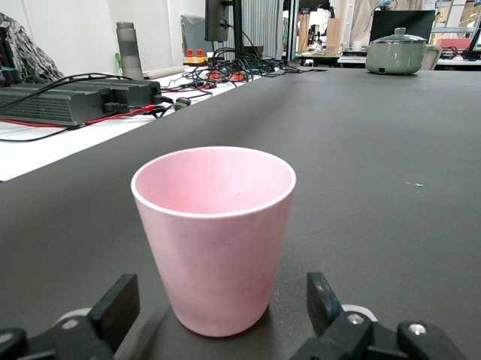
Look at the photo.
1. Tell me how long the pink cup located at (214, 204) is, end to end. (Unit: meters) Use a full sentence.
The real-world length of the pink cup located at (214, 204) comes to approximately 0.098 meters.
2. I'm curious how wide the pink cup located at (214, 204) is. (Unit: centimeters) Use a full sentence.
The true width of the pink cup located at (214, 204) is 6.4 centimeters.
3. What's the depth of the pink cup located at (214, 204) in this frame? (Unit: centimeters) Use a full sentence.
The estimated depth of the pink cup located at (214, 204) from the camera is 17.6 centimeters.
